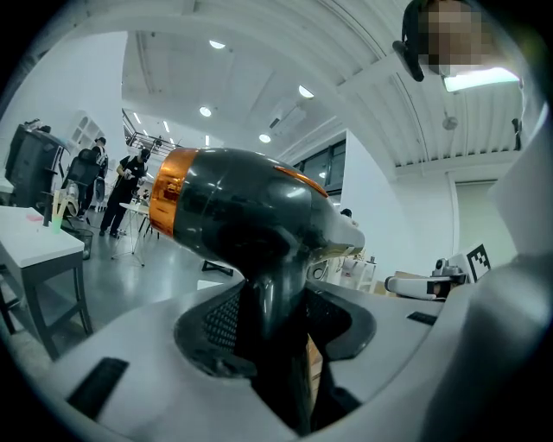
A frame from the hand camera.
Q1. Nearer to camera: pixel (190, 127), or pixel (270, 196)?
A1. pixel (270, 196)

Q2. Nearer to camera: pixel (213, 122), or pixel (326, 176)?
A2. pixel (326, 176)

Q3. Nearer to camera: pixel (358, 206), or pixel (290, 116)?
A3. pixel (358, 206)

Q4. Tell me how far into the scene pixel (282, 123) sits, measured from the camera. Answer in meters.
A4. about 4.71 metres

